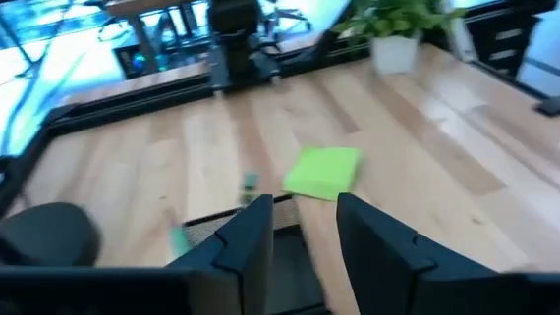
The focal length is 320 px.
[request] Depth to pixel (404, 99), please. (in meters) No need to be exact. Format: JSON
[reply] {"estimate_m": 0.47}
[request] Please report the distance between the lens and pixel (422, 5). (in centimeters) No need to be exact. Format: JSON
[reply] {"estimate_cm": 45}
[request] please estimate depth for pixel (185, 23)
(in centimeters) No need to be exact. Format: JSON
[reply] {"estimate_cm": 262}
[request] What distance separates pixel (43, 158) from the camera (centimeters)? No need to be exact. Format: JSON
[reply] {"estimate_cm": 50}
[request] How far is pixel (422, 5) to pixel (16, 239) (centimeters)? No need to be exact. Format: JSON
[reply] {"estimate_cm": 58}
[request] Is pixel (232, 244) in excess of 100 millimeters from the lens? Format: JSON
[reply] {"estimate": false}
